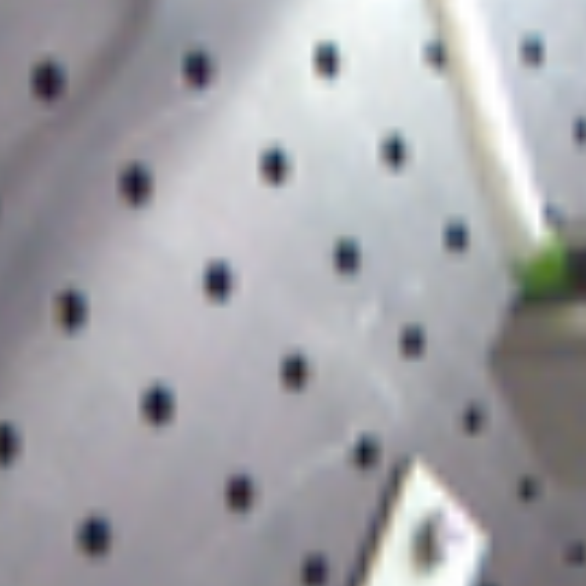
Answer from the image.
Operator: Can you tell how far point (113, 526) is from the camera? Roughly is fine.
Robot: 0.23 meters
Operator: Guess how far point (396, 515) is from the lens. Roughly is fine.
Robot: 0.27 meters
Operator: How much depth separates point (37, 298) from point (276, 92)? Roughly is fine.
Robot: 0.03 meters
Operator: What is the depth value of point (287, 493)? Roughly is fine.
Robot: 0.25 meters
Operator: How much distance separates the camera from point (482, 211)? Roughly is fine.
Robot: 0.29 meters
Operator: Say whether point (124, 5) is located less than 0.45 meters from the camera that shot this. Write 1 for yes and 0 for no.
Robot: 1
